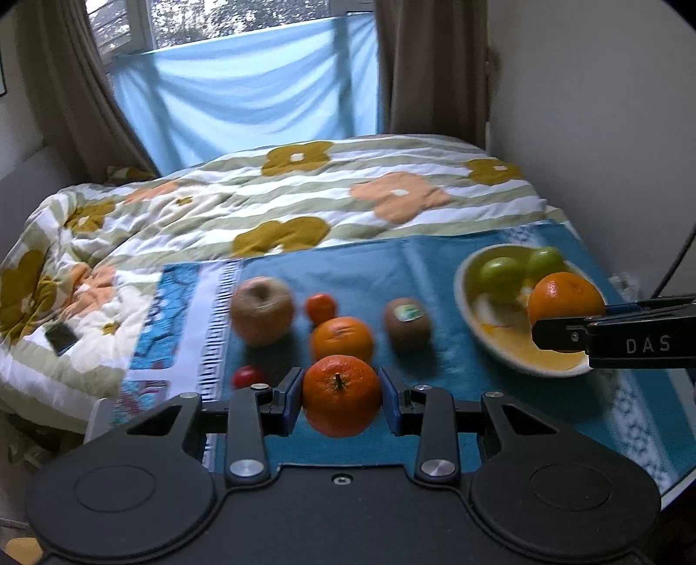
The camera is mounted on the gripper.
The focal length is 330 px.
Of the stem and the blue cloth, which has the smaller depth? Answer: The stem is closer.
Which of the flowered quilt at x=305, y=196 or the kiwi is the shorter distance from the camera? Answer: The kiwi is nearer.
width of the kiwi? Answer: About 4.5 centimetres across.
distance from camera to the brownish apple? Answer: It's about 30.2 centimetres away.
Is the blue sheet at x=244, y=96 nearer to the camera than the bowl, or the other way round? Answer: The bowl is closer.
